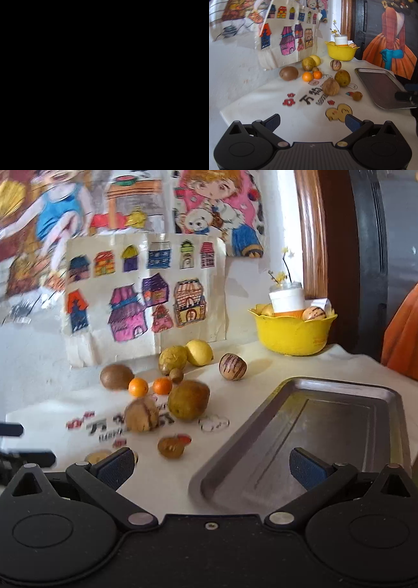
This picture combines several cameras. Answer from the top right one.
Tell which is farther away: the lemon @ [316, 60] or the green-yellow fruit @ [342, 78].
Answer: lemon
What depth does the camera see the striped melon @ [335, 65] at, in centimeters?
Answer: 42.0
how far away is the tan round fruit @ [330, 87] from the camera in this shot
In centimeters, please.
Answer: 25.8
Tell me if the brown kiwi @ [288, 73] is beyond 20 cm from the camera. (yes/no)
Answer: Yes
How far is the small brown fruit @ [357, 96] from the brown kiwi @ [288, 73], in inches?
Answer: 8.5
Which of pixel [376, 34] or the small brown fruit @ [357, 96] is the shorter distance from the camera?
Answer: small brown fruit @ [357, 96]
